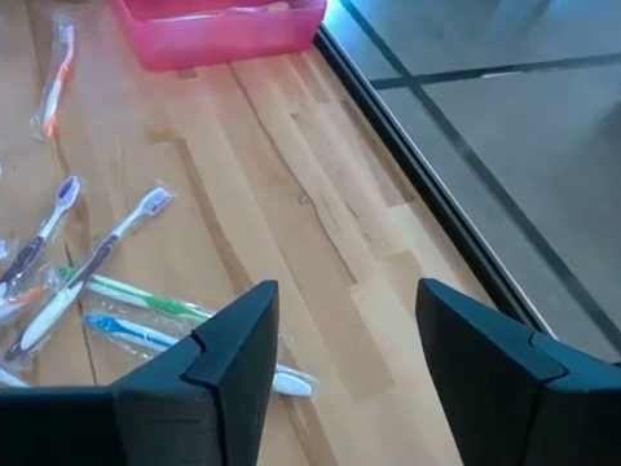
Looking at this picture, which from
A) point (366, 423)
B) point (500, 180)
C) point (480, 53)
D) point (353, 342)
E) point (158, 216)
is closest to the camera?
point (366, 423)

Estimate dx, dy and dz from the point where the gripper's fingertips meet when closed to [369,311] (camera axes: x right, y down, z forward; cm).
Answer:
(4.2, 5.4, 28.0)

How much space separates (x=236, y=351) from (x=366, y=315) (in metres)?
0.33

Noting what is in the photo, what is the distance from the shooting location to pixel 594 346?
4.786 ft

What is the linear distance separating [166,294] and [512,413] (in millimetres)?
331

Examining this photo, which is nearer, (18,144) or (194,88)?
(18,144)

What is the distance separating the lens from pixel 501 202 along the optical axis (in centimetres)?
175.9

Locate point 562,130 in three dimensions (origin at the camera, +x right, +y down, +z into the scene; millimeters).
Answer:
(1308, -535, 2148)

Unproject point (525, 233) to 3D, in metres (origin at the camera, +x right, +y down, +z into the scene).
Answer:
(0.877, 0.002, 1.694)

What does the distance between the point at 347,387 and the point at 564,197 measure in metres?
1.91

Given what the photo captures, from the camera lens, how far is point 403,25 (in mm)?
2380

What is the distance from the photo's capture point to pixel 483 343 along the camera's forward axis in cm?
7.3

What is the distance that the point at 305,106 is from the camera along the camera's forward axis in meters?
0.53

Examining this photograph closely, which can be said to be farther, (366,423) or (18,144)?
(18,144)

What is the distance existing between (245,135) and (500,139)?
1.84 meters

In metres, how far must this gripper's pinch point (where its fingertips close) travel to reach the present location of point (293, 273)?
0.29

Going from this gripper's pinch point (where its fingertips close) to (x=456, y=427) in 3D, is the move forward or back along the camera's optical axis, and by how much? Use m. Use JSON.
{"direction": "back", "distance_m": 0.024}

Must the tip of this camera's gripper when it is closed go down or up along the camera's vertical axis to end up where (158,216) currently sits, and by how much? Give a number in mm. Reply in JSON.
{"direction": "up", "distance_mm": 33}

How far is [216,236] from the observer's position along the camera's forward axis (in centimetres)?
39.9

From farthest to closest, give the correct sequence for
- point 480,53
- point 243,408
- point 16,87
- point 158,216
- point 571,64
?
point 571,64
point 480,53
point 16,87
point 158,216
point 243,408

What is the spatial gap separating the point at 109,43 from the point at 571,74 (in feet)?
9.09

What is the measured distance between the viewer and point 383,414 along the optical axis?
0.34 m

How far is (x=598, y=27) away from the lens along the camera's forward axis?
288.6 cm

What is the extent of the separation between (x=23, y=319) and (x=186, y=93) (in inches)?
11.70

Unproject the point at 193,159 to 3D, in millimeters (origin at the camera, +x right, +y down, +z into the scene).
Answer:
(-123, -77, 444)

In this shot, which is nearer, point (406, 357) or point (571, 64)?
point (406, 357)

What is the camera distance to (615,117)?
7.599ft
